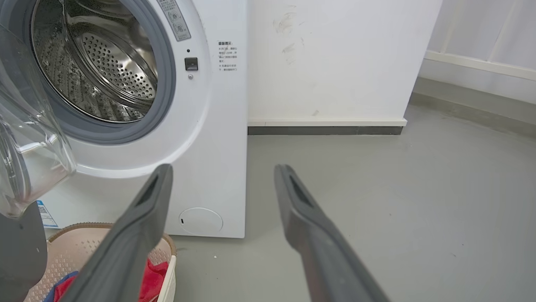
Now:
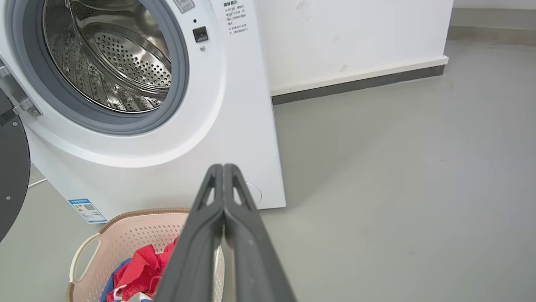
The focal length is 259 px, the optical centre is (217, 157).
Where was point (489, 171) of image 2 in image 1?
[429, 230]
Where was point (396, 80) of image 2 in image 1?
[360, 132]
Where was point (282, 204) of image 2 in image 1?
[241, 235]
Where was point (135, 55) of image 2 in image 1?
[120, 62]
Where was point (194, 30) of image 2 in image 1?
[186, 59]
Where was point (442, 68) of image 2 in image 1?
[400, 129]
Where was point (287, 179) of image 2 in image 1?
[250, 210]
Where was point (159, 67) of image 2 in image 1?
[142, 79]
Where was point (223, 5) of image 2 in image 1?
[217, 43]
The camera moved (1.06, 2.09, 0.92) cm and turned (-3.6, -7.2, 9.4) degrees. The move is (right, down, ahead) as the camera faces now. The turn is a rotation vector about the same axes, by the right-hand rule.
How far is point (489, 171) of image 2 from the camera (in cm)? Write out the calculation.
In image 1: (429, 230)
Lens distortion: too large to triangulate
Depth by eye ≈ 62.2 cm
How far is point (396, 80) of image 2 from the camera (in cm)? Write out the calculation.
In image 1: (360, 132)
Lens distortion: small
Without the rotation = (360, 132) rotated by (3.6, 7.2, -9.4) degrees = (400, 85)
Shift in y = 85 − 80 = 5 px, too small to triangulate
Depth by eye ≈ 100.8 cm
